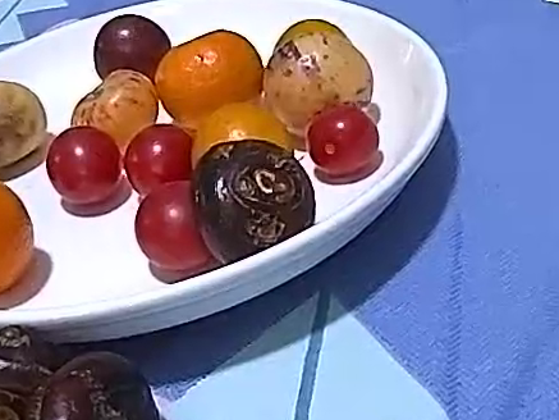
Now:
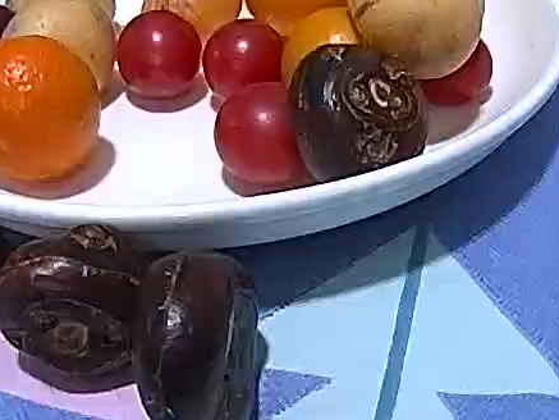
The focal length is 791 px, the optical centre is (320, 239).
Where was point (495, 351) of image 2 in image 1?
[389, 393]
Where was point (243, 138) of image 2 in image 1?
[159, 233]
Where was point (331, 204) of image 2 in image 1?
[236, 282]
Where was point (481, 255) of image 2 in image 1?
[376, 310]
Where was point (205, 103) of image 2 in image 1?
[129, 202]
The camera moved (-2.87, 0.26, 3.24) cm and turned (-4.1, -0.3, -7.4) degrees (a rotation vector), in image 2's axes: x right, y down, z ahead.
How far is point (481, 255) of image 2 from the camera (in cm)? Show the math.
In image 1: (376, 310)
Lens distortion: small
With the camera's turn undone = (376, 310) rotated by (4.1, 0.3, 7.4) degrees = (374, 260)
Shift in x = 374 - 481 = -107 px
Pixels from centre = 374 - 320 = 54 px
Depth = (focal length × move right - pixels from centre × move ahead) / shift = (791 × (-2.87) - 54 × 3.24) / (-107) = (-2270.17 - 174.96) / (-107) = -2445.13 / (-107) = 22.9 cm
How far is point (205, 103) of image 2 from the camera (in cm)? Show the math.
In image 1: (129, 202)
Lens distortion: small
With the camera's turn undone = (129, 202) rotated by (4.1, 0.3, 7.4) degrees = (142, 121)
Shift in x = 142 - 205 = -63 px
Pixels from centre = 142 - 320 = -178 px
Depth = (focal length × move right - pixels from centre × move ahead) / shift = (791 × (-2.87) - (-178) × 3.24) / (-63) = (-2270.17 - (-576.72)) / (-63) = -1693.45 / (-63) = 26.9 cm
